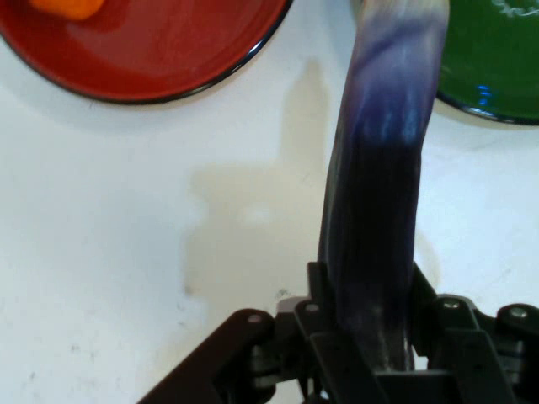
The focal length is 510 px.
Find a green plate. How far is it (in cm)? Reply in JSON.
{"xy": [496, 68], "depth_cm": 35.3}
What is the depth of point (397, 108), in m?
0.159
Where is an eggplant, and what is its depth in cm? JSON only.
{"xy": [384, 203], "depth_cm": 16.0}
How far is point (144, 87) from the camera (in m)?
0.376
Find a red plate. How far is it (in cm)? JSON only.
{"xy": [168, 59], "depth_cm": 38.4}
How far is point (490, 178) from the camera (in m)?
0.363
